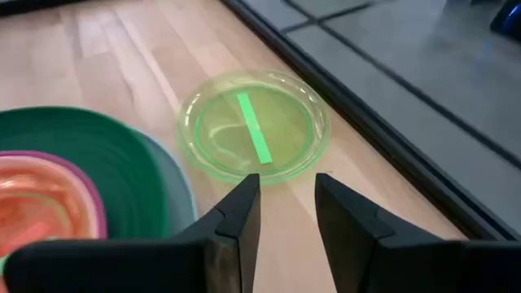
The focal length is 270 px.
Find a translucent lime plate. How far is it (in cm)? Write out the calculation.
Location: (254, 123)
Edges: (178, 127), (330, 127)
Size in the image = 330 - 178 = 152 px
Real size ≈ 16.3 cm
Distance = focal length · real size / size in the image = 270 · 16.3 / 152 = 29.0 cm
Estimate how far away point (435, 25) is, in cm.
202.1
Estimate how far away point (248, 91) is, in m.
0.320
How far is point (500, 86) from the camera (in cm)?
158.0
